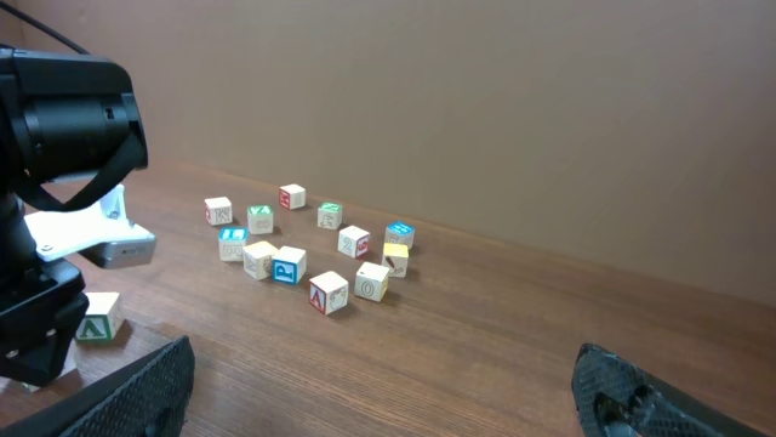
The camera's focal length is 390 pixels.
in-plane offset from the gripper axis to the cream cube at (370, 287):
left: 1.7 cm / down: 17.4 cm
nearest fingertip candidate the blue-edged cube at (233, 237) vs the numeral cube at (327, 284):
the numeral cube
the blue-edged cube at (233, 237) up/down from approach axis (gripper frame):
down: 14.4 cm
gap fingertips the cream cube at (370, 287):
33.4 cm
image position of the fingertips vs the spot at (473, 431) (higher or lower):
higher
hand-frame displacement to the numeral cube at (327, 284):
left: 5.9 cm / down: 15.8 cm / forward: 26.4 cm
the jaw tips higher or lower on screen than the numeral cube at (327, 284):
lower
